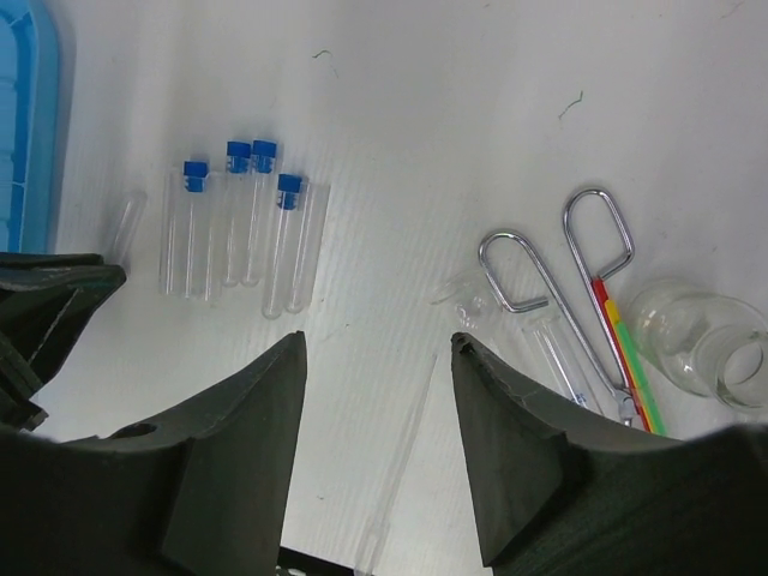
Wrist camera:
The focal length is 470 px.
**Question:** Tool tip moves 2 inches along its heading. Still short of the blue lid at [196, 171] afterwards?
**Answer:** yes

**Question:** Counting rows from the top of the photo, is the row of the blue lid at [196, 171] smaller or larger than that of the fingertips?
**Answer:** smaller

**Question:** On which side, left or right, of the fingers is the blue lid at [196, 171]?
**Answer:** left

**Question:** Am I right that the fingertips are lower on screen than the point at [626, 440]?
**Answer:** no

